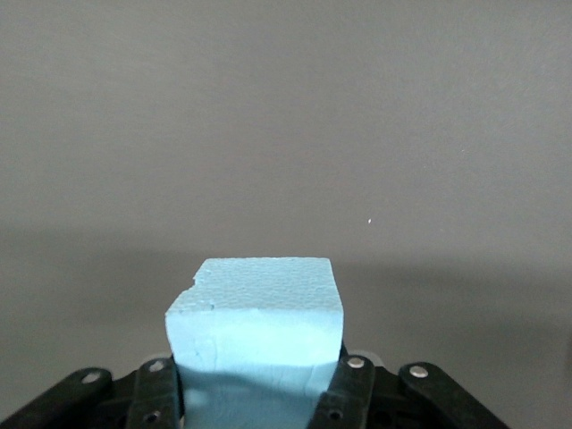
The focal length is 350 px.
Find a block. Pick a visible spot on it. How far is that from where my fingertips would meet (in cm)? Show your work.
Where the fingertips would meet: pixel (267, 349), depth ~ 16.4 cm
Block: pixel (255, 331), depth ~ 10.4 cm
Forward = object depth - fingertip depth = 10.4 - 16.4 = -6.0 cm
Right of the fingertips ~ 0.0 cm
Down from the fingertips ~ -2.8 cm
Distance = sqrt(forward**2 + right**2 + down**2) = sqrt((-6.0)**2 + 0.0**2 + (-2.8)**2) = 6.6 cm
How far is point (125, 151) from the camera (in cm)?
34.0
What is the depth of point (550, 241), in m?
0.36
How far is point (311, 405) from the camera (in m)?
0.11
